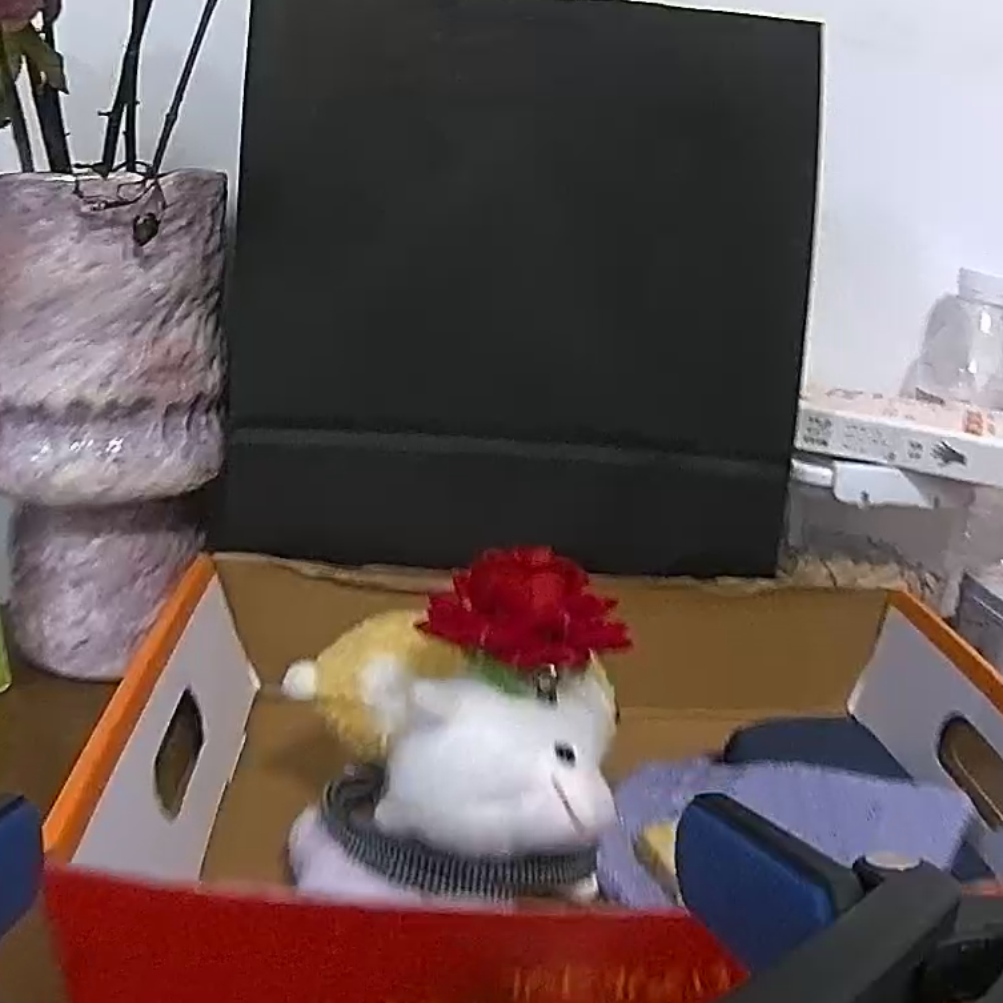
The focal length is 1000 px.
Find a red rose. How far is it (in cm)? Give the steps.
Pixel: (524, 610)
Edge pixels: (452, 577), (627, 647)
Apparent span = √((627 − 452)² + (647 − 577)²) = 188 px
Real span ≈ 5.6 cm
Distance from the camera = focal length × real span / apparent span = 1000 × 5.6 / 188 = 29.8 cm
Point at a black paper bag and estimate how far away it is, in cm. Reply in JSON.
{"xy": [516, 285], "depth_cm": 40.5}
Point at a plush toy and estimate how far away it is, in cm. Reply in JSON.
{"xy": [480, 706], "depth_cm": 26.2}
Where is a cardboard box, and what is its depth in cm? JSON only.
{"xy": [191, 953], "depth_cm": 23.1}
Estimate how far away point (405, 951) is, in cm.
22.6
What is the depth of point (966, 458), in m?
0.393
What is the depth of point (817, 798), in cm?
32.4
